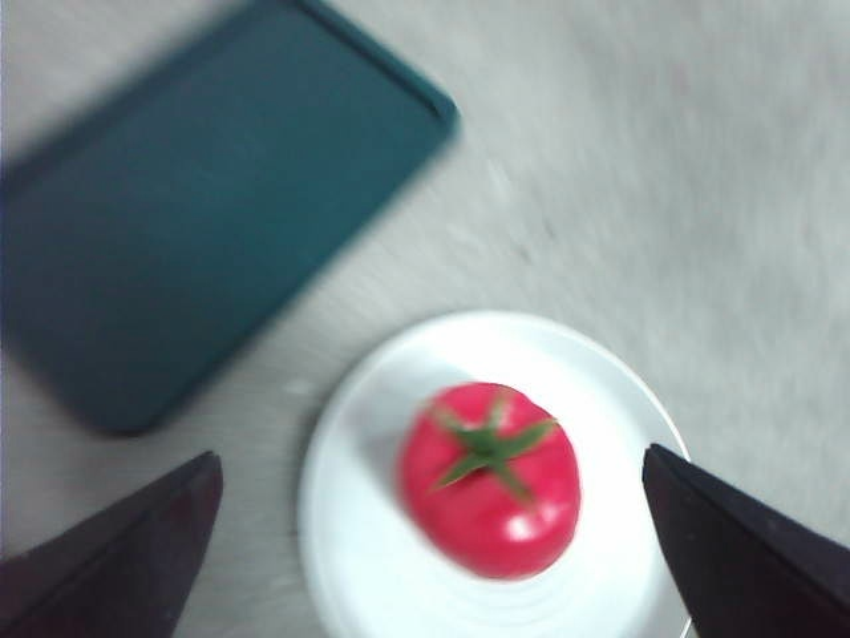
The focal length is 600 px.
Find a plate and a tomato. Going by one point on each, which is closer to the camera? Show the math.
Plate: pixel (381, 584), depth ≈ 27.2 cm
Tomato: pixel (488, 468), depth ≈ 23.8 cm
Comparison: 23.8 < 27.2
Closer to the camera: tomato
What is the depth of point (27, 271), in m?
0.302
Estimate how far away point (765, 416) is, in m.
0.330
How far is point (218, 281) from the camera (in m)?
0.313
